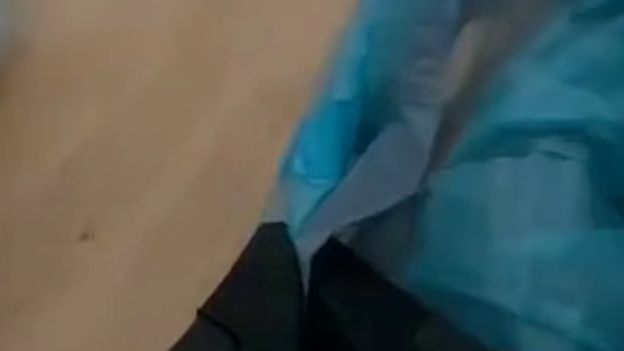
Of the two, the spot at pixel <446, 347> and the spot at pixel <1, 75>, the one nearest the camera is the spot at pixel <446, 347>.
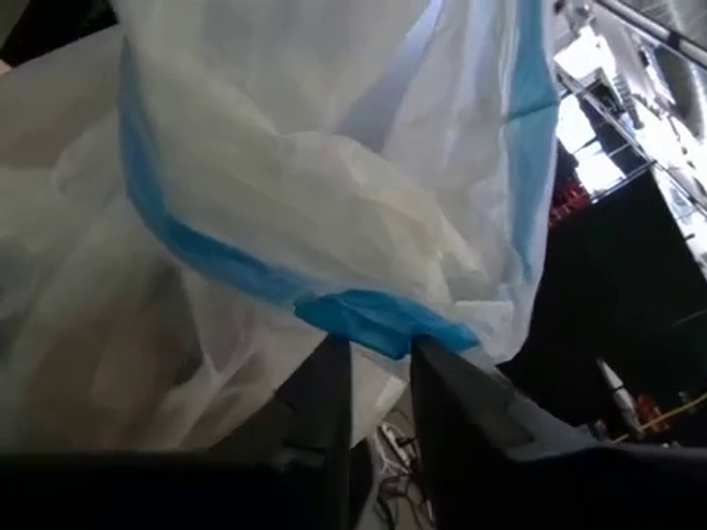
Of the two, the spot at pixel <500, 426> and the spot at pixel <361, 236>, the one nearest the camera is the spot at pixel <500, 426>.
